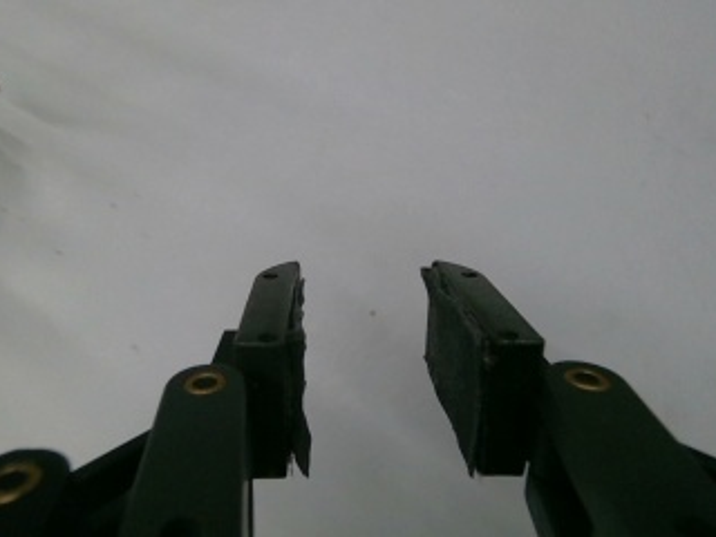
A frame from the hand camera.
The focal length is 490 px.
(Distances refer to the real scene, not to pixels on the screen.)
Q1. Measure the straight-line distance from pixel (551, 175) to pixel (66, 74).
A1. ~22.6 centimeters

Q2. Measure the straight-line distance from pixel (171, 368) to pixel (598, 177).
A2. ~17.4 centimeters

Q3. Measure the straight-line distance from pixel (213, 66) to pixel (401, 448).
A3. ~18.8 centimeters

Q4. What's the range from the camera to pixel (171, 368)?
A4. Depth: 15.9 centimeters.

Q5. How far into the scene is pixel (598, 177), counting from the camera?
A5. Close to 19.5 centimeters.

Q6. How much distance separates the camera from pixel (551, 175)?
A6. Somewhere near 19.5 centimeters.

